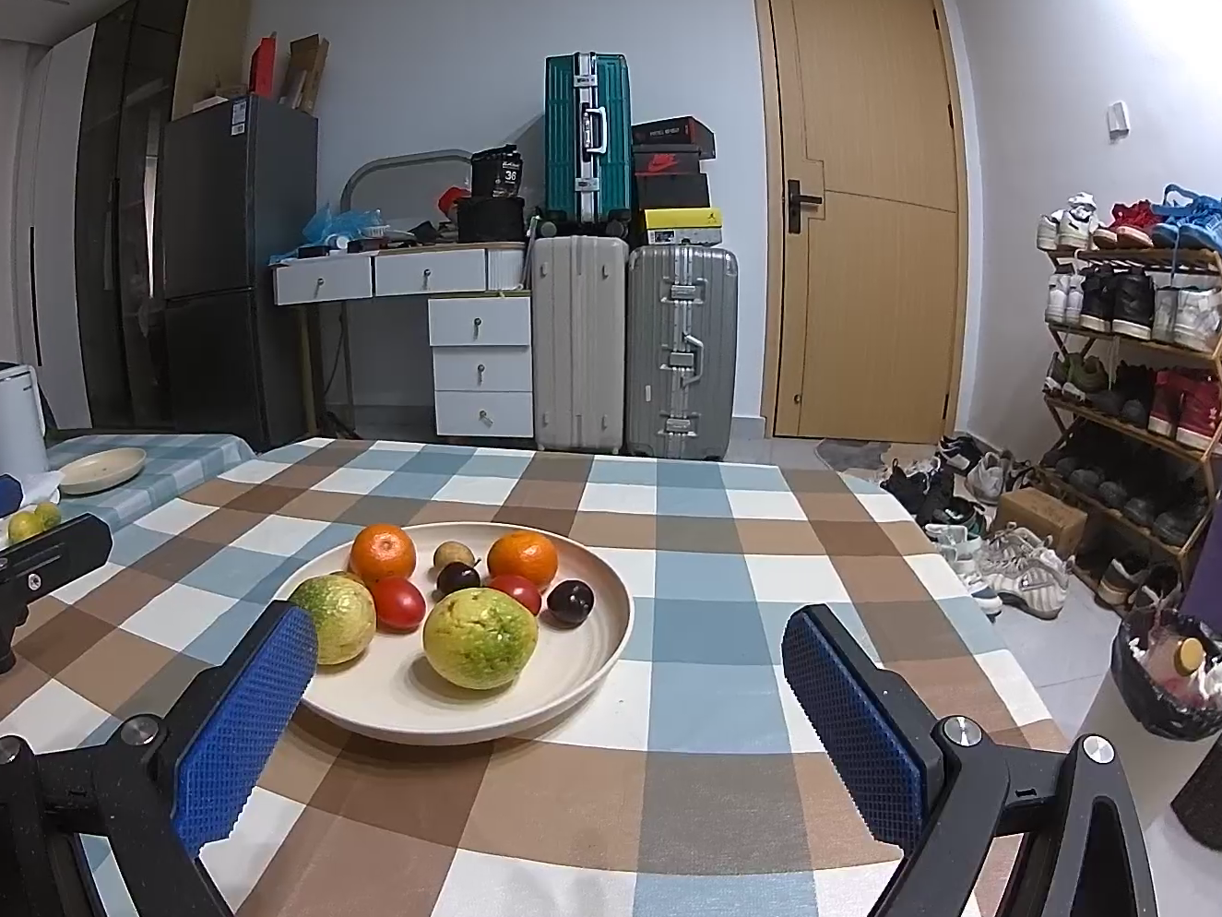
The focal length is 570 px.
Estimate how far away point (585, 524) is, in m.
0.448
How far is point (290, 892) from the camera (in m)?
0.138
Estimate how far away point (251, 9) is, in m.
2.042
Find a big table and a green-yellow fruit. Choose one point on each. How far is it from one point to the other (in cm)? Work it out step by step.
Big table: pixel (616, 875), depth ≈ 15.8 cm
Green-yellow fruit: pixel (479, 638), depth ≈ 24.3 cm
Offset across the image ≈ 8.6 cm
Depth offset = 24.3 - 15.8 = 8.5 cm
Distance = √(offset across the image² + depth offset²) = √(8.6² + 8.5²) = 12.1 cm
